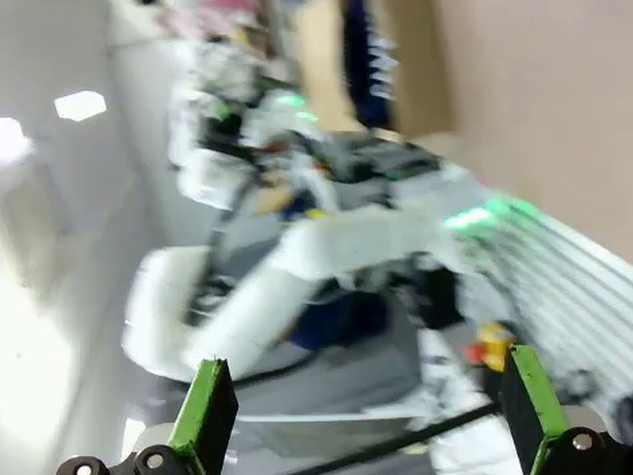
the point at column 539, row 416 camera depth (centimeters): 10
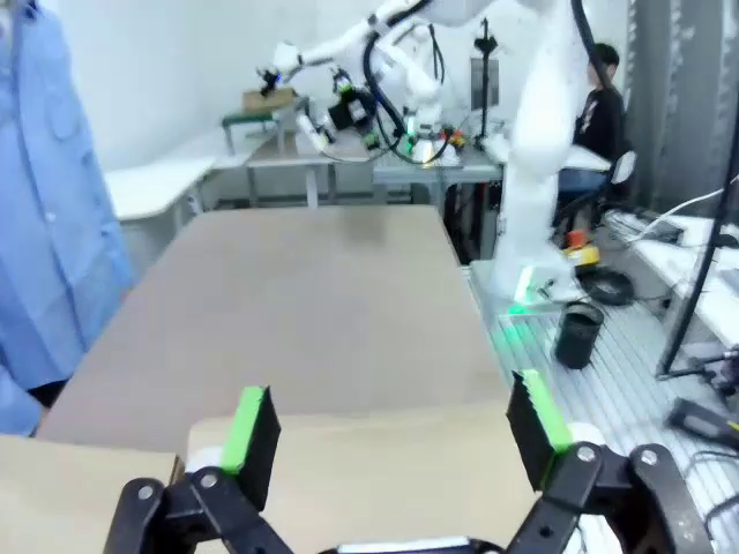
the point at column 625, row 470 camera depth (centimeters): 8
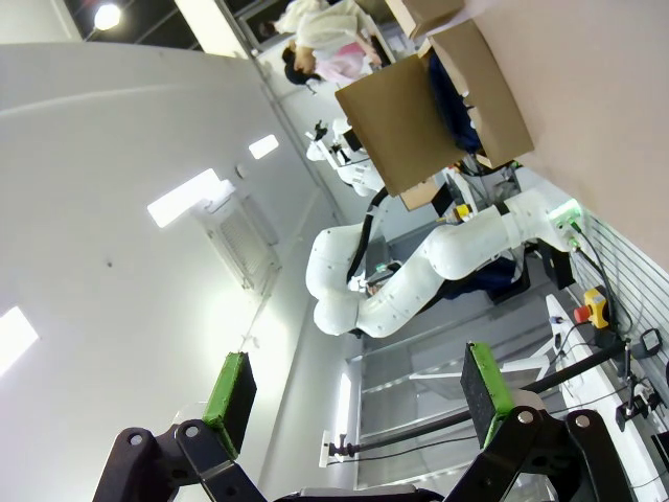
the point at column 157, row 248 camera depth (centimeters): 224
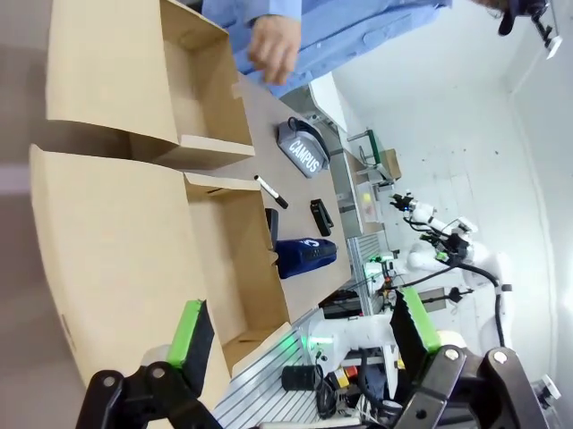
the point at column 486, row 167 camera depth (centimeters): 305
